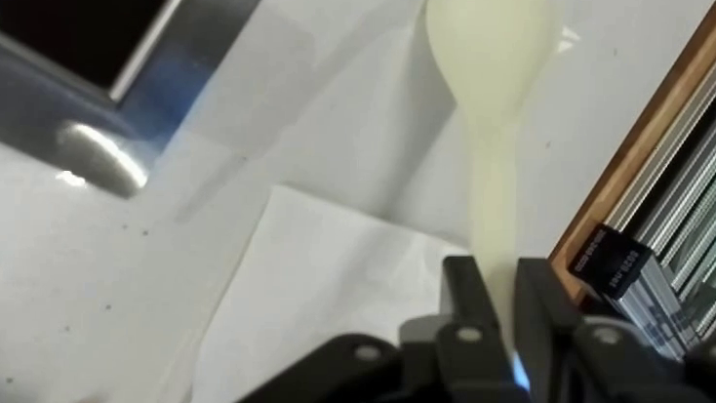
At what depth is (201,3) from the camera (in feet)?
0.50

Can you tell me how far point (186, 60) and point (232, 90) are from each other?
0.049 feet

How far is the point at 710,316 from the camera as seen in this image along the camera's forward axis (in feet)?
1.95

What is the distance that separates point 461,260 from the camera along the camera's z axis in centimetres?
16.3

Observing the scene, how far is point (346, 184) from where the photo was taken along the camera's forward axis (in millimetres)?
209

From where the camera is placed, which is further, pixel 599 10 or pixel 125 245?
pixel 599 10

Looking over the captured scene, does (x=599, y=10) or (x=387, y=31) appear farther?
(x=599, y=10)

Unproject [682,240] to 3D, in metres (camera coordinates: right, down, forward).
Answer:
(0.210, 0.025, 0.462)

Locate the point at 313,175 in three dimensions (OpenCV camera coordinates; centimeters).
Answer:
(-1.2, -0.7, 19.8)

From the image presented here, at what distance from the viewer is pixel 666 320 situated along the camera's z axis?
516 millimetres

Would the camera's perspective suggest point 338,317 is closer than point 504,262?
No

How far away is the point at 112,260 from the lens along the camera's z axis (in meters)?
0.17

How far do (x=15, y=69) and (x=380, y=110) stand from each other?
0.10 metres

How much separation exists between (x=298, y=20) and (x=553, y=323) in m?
0.09

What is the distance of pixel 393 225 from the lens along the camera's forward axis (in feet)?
0.76

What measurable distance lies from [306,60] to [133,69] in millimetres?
46

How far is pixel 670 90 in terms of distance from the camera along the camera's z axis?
444 millimetres
